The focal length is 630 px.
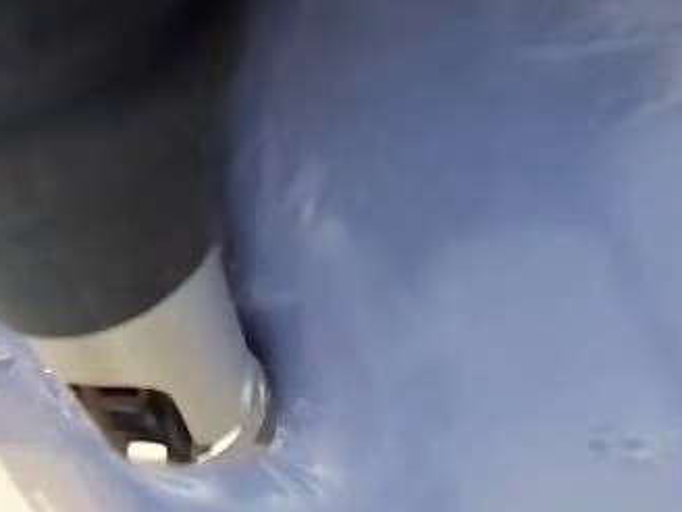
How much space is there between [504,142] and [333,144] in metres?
0.020

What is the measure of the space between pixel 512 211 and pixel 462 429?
3.7cm

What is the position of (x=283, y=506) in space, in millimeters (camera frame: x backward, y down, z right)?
(-116, 46, -11)

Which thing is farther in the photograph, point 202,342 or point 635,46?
point 202,342

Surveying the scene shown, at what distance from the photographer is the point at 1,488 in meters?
0.134

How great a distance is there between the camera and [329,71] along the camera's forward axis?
7.6 centimetres

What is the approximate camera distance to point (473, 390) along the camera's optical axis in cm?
9.4

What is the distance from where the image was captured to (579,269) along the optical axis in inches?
3.21

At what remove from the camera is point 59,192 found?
6.5 cm

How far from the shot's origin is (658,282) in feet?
0.266

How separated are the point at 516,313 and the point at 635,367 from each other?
1.6 cm

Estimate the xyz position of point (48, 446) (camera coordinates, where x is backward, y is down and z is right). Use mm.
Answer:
(-122, 39, -60)

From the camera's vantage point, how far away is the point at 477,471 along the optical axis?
0.101 m

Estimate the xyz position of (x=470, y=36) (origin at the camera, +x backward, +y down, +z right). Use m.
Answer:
(-0.071, -0.024, 0.014)

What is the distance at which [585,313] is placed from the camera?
3.32 inches

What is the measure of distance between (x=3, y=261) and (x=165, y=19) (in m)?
0.034

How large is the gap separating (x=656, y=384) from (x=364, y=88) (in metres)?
0.053

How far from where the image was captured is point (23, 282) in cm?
7.2

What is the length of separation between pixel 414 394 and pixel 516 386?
14 mm
